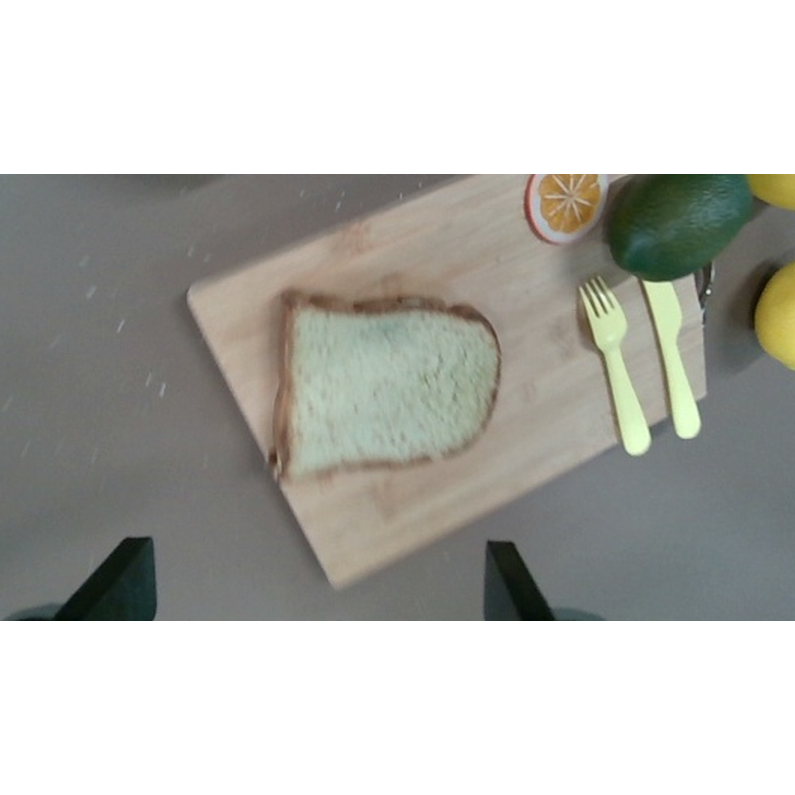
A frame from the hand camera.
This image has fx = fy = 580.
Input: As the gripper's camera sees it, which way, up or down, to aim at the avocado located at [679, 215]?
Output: up
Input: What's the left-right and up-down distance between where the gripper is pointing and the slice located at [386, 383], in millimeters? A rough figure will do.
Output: right by 27, then up by 12
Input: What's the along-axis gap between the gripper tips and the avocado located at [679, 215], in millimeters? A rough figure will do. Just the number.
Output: 173
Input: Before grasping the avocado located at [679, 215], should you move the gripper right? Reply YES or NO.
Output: YES
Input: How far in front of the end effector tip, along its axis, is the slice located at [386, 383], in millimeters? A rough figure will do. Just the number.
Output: 205
